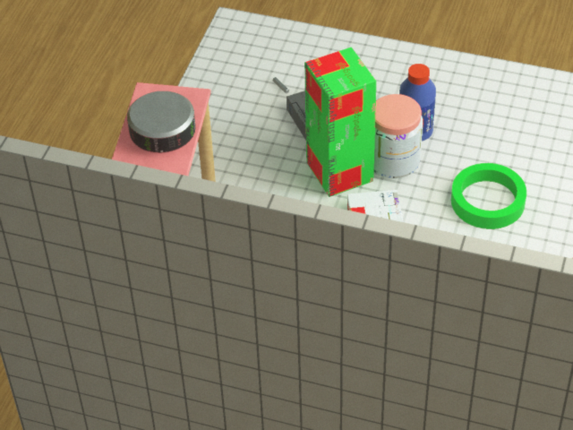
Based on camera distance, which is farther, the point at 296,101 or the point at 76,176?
the point at 296,101

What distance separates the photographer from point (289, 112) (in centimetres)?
208.7

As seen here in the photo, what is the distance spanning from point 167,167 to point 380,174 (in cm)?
35.3

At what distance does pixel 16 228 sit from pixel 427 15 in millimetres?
2177

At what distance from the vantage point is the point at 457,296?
138.0 cm

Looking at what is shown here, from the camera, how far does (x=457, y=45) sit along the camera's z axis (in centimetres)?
346.6

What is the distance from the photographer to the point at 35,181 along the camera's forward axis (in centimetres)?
145.2

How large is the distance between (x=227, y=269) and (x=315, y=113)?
0.50 meters

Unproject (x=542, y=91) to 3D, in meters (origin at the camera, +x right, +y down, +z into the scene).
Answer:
(0.379, -0.182, 2.110)

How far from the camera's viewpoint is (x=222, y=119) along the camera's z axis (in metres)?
2.09

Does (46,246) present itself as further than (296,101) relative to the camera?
No

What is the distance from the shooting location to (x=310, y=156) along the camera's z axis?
199.8cm

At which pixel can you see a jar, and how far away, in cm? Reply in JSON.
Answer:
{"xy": [397, 136], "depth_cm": 193.7}

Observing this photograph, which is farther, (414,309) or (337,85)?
(337,85)

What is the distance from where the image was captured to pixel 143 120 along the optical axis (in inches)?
70.40

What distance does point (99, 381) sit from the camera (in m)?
1.70

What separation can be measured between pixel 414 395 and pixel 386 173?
52.7 cm

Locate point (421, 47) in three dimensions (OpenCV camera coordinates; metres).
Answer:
(0.206, -0.256, 2.181)
